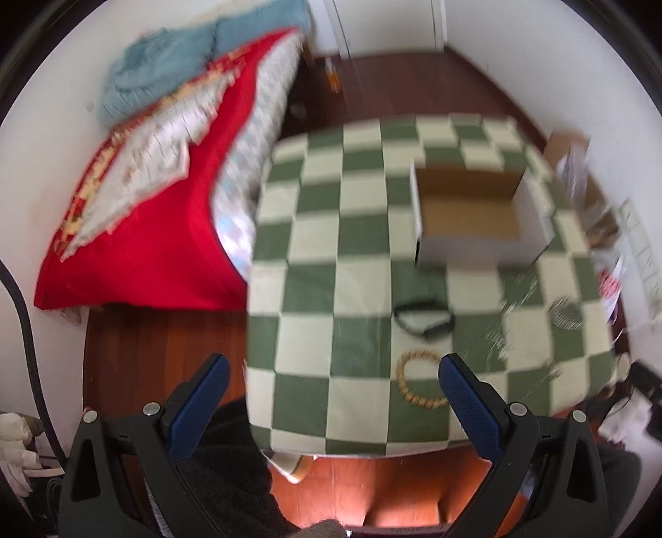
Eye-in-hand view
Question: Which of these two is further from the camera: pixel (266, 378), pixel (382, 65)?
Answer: Comparing how far pixel (266, 378) and pixel (382, 65) are from the camera, the farther is pixel (382, 65).

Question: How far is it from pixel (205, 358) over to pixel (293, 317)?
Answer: The 3D distance between pixel (205, 358) and pixel (293, 317) comes to 68.4 centimeters.

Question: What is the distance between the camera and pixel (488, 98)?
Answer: Pixel (488, 98) lies at roughly 101.4 centimeters from the camera.

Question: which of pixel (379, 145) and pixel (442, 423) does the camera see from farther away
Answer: When pixel (379, 145) and pixel (442, 423) are compared by camera distance, the farther is pixel (379, 145).

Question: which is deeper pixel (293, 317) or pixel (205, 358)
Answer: Of pixel (293, 317) and pixel (205, 358), the one sitting further away is pixel (205, 358).

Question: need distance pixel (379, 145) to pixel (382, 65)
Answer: The distance from pixel (379, 145) to pixel (382, 65) is 166.5 centimeters.

